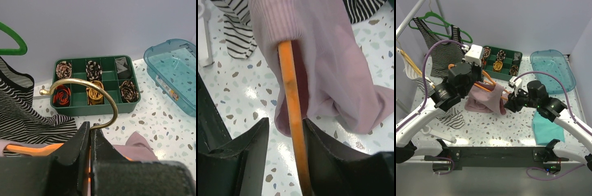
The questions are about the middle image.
Of the spot at <300, 168> and the spot at <269, 141>, the lower depth value goes to the spot at <300, 168>.
Relative to the camera, the spot at <384, 97> sits at a depth of 34.1 cm.
distance from the spot at <242, 122> to the spot at <384, 97> is roughly 32.7 cm
The range from the camera to the spot at <242, 122> is 39.2 cm.
